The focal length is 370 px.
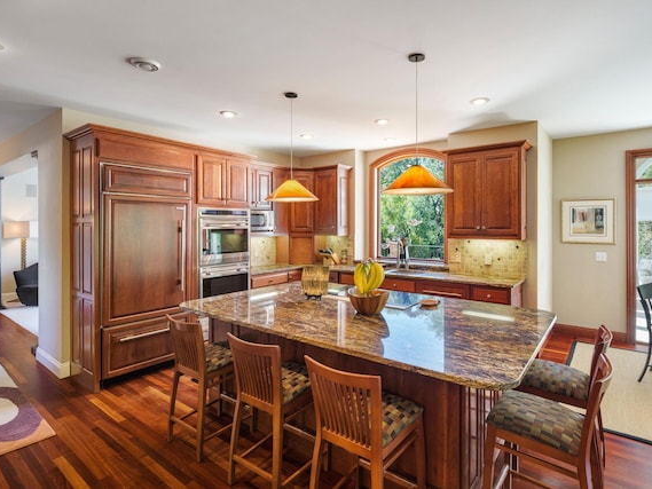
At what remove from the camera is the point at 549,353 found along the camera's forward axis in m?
4.17

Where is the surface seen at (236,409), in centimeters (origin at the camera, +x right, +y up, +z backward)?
(-52, -97, -220)

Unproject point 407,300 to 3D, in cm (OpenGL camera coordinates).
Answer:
(64, -44, -289)

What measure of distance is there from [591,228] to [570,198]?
471 mm

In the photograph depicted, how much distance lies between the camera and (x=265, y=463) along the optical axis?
2.36 m

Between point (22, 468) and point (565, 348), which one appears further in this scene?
point (565, 348)

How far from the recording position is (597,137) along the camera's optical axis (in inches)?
182

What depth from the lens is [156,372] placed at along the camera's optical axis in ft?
12.9

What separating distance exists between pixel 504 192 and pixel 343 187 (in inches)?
92.3

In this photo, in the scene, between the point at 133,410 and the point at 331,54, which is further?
the point at 133,410

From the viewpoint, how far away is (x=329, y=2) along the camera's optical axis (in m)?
1.98

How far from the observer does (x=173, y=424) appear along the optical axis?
269 cm

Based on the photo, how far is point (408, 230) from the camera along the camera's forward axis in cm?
552

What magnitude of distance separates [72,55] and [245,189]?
2.30m

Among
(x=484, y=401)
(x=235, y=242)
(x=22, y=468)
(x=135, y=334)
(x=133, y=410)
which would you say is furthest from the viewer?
(x=235, y=242)

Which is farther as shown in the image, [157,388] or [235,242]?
[235,242]

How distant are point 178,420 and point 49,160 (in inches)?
123

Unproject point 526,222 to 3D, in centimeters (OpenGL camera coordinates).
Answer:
(233, 25, -421)

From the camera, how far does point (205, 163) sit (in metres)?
4.21

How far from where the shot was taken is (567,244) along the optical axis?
16.0ft

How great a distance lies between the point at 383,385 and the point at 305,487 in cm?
77

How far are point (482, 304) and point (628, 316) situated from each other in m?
3.18

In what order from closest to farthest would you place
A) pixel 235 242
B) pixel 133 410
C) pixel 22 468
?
1. pixel 22 468
2. pixel 133 410
3. pixel 235 242
